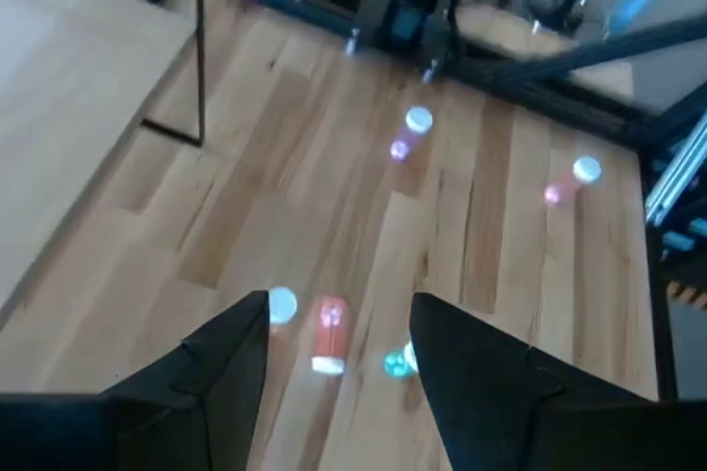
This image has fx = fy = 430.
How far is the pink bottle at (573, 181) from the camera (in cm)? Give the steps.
Actual span ≈ 6.8 cm
Edges: (549, 204), (596, 161)
Apparent span = √((596 − 549)² + (204 − 161)²) = 64 px
Distance = focal length × actual span ÷ apparent span = 430 × 6.8 ÷ 64 = 45.7 cm
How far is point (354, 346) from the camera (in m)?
0.38
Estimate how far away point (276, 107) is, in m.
0.48
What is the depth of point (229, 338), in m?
0.08
